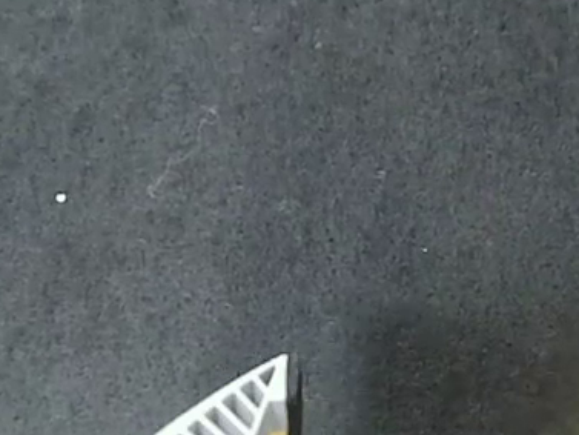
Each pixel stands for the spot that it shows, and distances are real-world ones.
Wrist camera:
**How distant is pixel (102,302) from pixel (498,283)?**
0.095m

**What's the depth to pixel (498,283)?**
0.153m

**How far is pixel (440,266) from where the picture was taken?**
0.157m

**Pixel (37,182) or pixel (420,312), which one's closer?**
Pixel (420,312)

